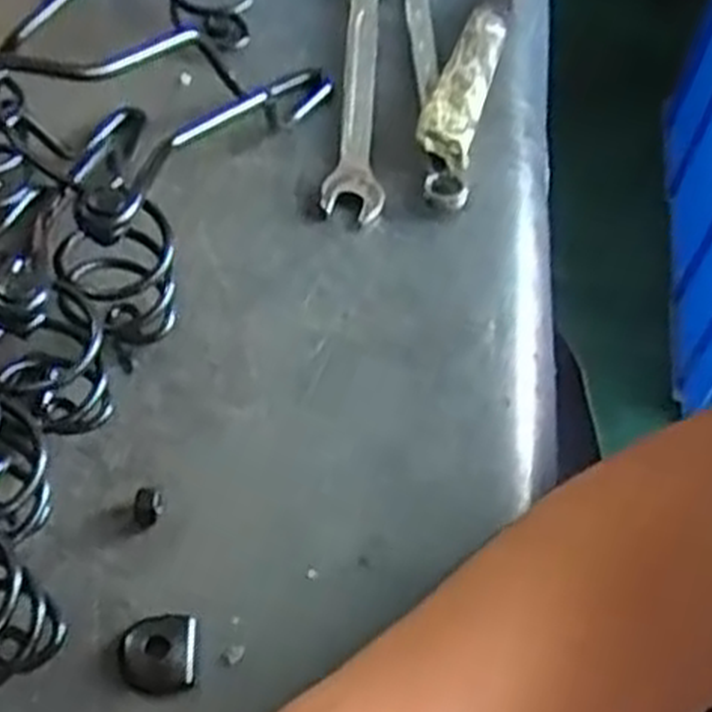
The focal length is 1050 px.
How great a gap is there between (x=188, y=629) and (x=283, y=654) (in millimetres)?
34

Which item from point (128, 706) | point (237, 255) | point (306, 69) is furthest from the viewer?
point (306, 69)

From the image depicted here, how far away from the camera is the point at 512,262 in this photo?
45.5cm

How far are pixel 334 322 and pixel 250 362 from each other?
0.130 ft

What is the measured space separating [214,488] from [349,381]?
0.230 ft

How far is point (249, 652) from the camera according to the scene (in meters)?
0.360

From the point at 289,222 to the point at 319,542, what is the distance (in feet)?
0.492

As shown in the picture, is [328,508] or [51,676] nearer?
[51,676]

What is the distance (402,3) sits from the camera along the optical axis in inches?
21.43

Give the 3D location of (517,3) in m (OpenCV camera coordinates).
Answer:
(0.081, -0.178, 0.540)

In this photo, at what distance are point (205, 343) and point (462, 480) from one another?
117mm

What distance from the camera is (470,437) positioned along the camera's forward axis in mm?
409

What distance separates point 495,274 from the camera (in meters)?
0.448

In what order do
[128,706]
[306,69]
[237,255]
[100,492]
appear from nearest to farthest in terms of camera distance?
1. [128,706]
2. [100,492]
3. [237,255]
4. [306,69]

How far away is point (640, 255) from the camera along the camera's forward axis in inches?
57.36

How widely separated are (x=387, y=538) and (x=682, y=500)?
0.341ft

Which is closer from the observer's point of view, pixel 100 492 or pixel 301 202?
pixel 100 492

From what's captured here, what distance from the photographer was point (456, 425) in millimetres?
411

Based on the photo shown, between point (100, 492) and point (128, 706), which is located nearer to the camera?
point (128, 706)

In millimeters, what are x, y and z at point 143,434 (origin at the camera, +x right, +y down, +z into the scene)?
(-82, 30, 402)

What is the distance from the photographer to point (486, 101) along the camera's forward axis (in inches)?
19.03

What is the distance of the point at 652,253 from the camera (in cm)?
144.8

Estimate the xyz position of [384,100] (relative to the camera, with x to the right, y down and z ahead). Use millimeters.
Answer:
(13, -118, 491)
